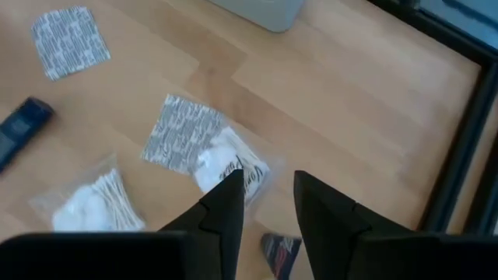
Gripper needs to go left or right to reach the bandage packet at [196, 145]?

left

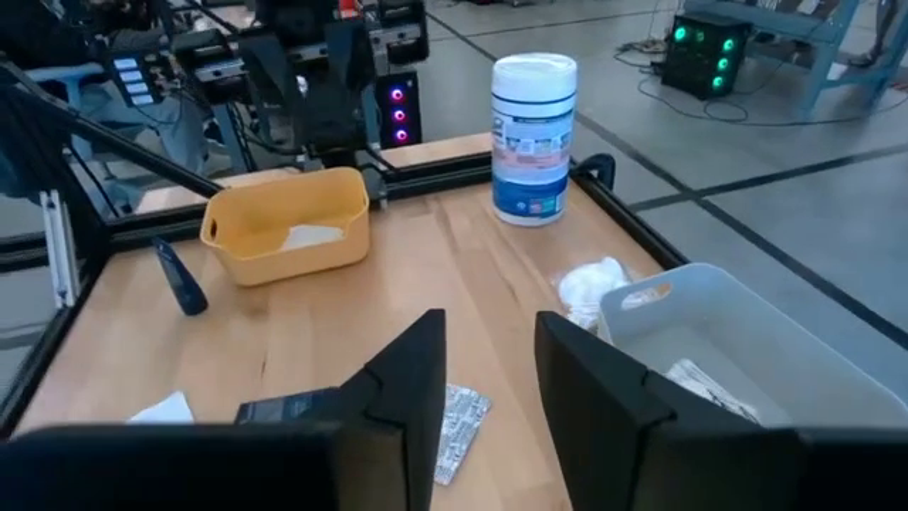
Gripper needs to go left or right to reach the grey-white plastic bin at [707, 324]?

right

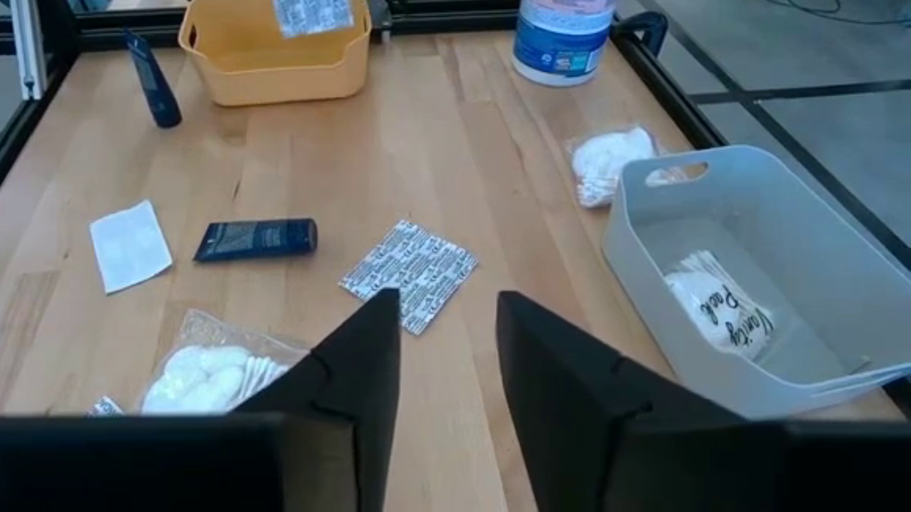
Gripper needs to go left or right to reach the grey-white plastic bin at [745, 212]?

right

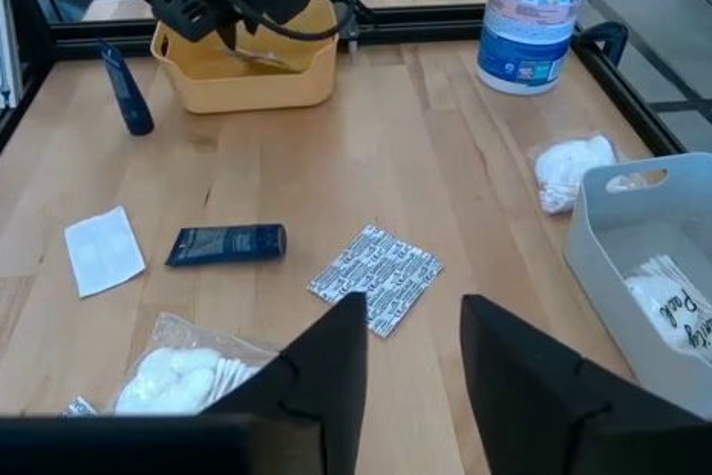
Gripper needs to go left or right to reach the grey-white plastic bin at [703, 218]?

right

